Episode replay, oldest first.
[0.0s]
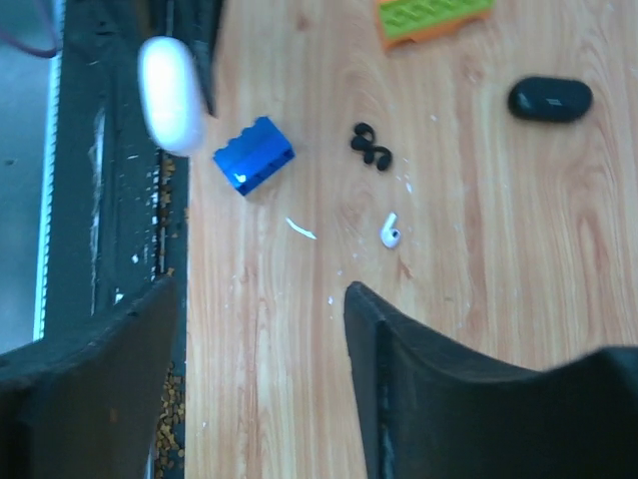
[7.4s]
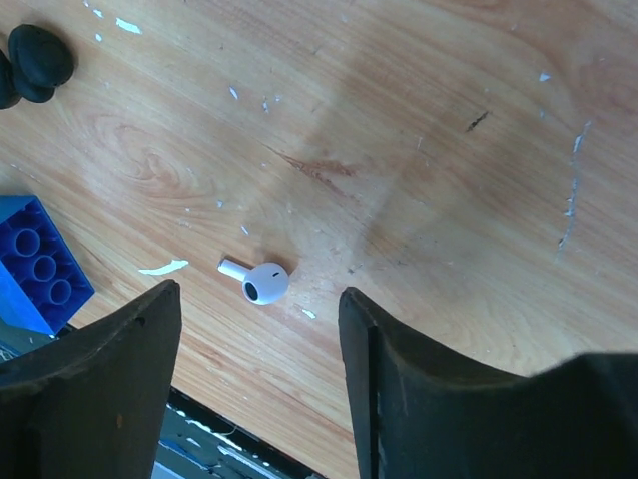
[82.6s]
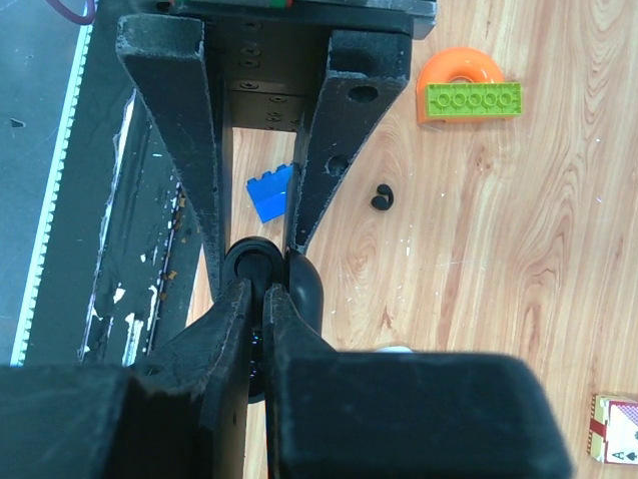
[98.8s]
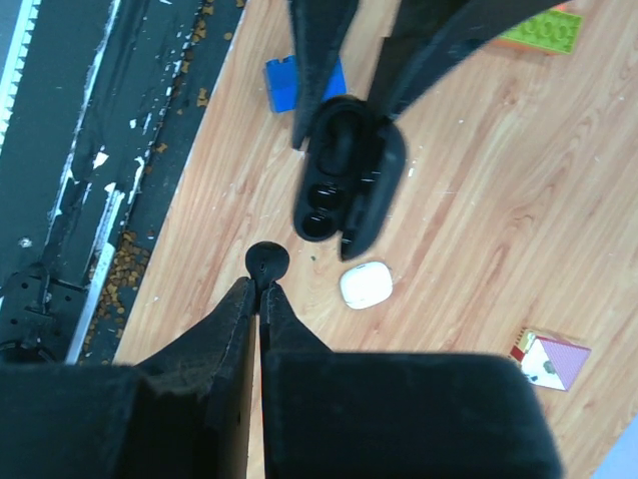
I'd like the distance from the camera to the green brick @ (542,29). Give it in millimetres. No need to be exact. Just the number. 410
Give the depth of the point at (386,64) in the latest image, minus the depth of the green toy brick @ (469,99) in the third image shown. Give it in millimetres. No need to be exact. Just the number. -260
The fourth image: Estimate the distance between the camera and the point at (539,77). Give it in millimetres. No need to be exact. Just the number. 455
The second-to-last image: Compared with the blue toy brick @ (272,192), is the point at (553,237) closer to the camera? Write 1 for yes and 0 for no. 0
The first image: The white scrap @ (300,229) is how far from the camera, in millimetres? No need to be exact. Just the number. 406
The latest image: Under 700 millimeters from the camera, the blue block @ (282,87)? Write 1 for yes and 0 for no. 1
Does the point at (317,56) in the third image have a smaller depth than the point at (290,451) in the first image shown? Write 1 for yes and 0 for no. 1
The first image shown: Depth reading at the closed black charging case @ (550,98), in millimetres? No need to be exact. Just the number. 383
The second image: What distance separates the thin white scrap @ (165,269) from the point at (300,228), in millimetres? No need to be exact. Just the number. 79
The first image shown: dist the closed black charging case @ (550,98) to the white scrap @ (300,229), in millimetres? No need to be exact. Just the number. 241
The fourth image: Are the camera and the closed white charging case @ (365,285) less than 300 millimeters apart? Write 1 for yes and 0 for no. 0
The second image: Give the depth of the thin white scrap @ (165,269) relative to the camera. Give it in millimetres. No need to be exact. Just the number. 196
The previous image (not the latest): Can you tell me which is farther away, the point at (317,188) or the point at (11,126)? point at (11,126)
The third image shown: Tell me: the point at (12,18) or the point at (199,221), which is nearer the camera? point at (199,221)
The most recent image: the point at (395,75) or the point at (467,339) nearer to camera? point at (395,75)
